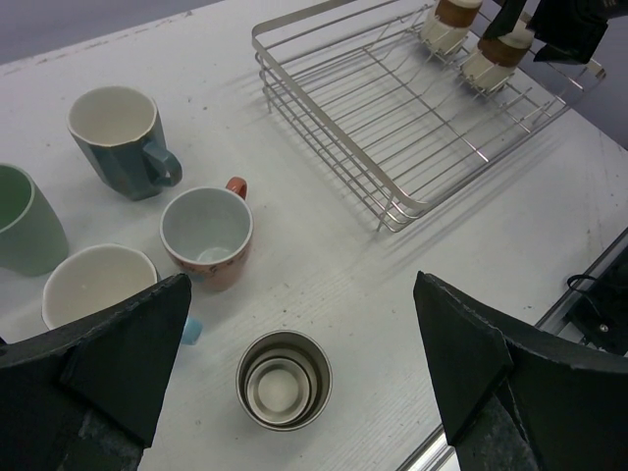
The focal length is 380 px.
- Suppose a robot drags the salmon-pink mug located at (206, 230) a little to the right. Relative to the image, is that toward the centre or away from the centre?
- toward the centre
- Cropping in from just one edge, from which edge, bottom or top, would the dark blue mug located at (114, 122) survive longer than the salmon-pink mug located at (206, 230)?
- bottom
